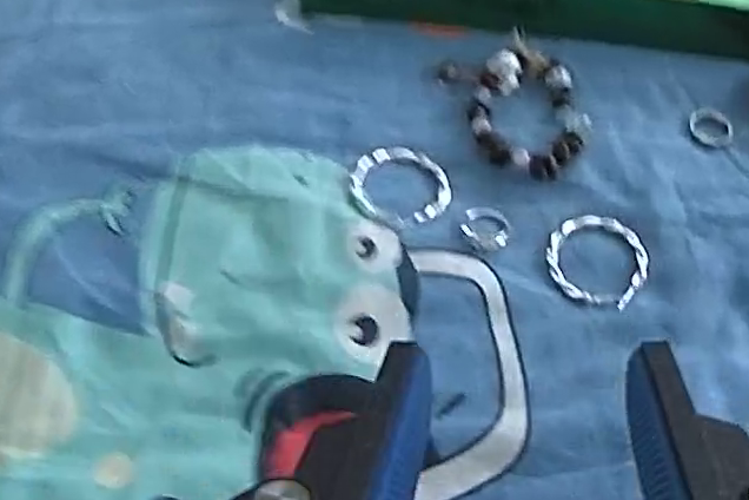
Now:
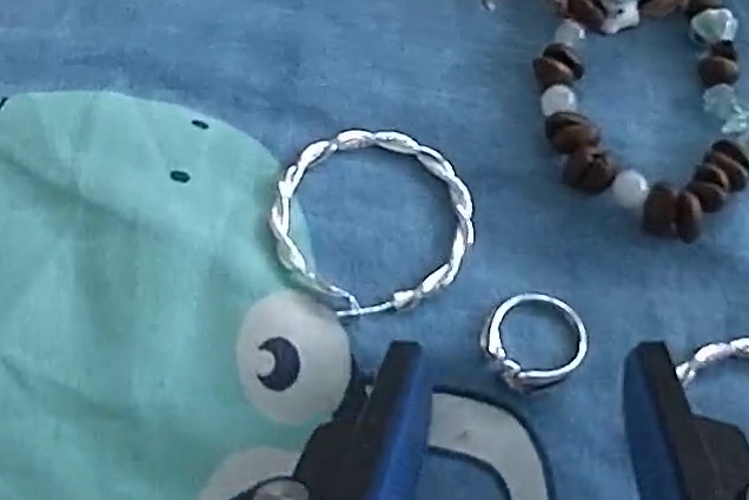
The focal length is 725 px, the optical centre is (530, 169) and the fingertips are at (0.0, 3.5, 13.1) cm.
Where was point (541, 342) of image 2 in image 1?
[488, 229]
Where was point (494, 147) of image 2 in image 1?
[451, 151]
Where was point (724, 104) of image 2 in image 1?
[567, 115]
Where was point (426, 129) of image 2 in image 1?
[418, 146]
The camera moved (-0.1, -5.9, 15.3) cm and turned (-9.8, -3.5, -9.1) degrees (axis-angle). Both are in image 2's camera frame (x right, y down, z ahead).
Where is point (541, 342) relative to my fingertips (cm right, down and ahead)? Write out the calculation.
Match in image 1: (488, 229)
Lens distortion: small
With the camera's turn undone = (488, 229) rotated by (9.8, 3.5, 9.1) degrees = (533, 101)
Parallax in y = 101 - 342 = -241 px
Pixels from centre = 101 - 169 = -68 px
Depth = (focal length × move down - pixels from centre × move ahead) / parallax = (725 × (-5.9) - (-68) × 15.3) / (-241) = (-4277.5 - (-1040.4)) / (-241) = -3237.1 / (-241) = 13.4 cm
Right of the camera = (x - centre x) × depth / focal length = (541 - 530) × 13.4 / 725 = 0.2 cm
Down from the camera = (y - centre y) × depth / focal length = (342 - 169) × 13.4 / 725 = 3.2 cm
From the fingertips = (right, down, depth) - fingertips = (0.2, 3.2, 13.4) - (0.0, 3.5, 13.1) = (0.2, -0.3, 0.3) cm
Is that point where the fingertips would close? yes
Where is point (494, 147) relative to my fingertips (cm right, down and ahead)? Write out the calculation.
Match in image 1: (451, 151)
Lens distortion: small
With the camera's turn undone = (451, 151) rotated by (9.8, 3.5, 9.1) degrees = (508, 17)
Parallax in y = 17 - 147 = -130 px
Pixels from centre = 17 - 169 = -152 px
Depth = (focal length × move down - pixels from centre × move ahead) / parallax = (725 × (-5.9) - (-152) × 15.3) / (-130) = (-4277.5 - (-2325.6)) / (-130) = -1951.9 / (-130) = 15.0 cm
Right of the camera = (x - centre x) × depth / focal length = (494 - 530) × 15.0 / 725 = -0.7 cm
Down from the camera = (y - centre y) × depth / focal length = (147 - 169) × 15.0 / 725 = -0.5 cm
From the fingertips = (right, down, depth) - fingertips = (-0.7, -0.5, 15.0) - (0.0, 3.5, 13.1) = (-0.7, -4.0, 1.9) cm
Is that point where the fingertips would close? no
